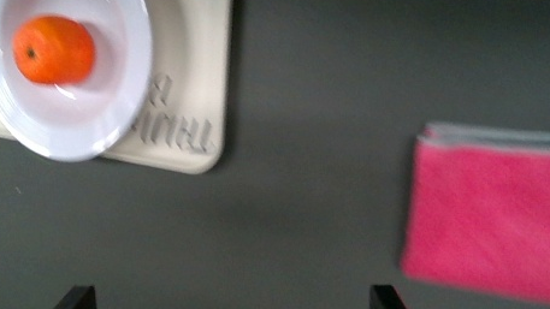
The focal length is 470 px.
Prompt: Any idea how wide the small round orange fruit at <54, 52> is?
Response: 7.2 centimeters

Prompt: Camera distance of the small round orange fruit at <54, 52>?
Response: 42.1 centimeters

